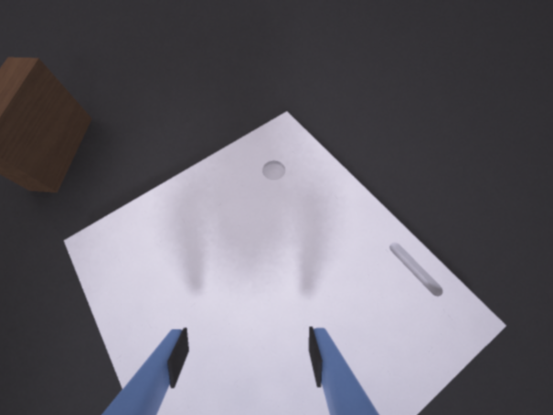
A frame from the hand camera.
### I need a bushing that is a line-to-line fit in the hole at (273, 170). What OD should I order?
0.7in

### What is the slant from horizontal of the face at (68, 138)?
90 degrees

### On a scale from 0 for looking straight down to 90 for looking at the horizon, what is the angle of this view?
26 degrees

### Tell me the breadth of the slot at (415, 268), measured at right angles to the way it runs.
0.3in

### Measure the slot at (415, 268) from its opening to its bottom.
0.3in

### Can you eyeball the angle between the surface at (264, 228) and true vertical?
90 degrees

